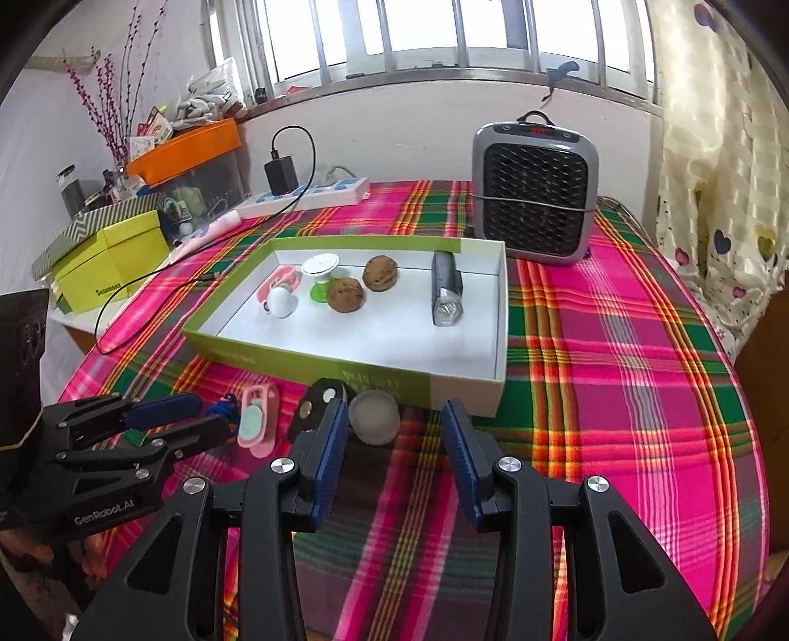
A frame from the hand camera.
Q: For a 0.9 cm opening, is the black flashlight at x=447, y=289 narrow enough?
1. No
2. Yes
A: 1
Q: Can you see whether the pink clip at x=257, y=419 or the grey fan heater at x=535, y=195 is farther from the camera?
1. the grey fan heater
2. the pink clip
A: 1
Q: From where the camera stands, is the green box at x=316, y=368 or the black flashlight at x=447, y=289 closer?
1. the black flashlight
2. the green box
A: 2
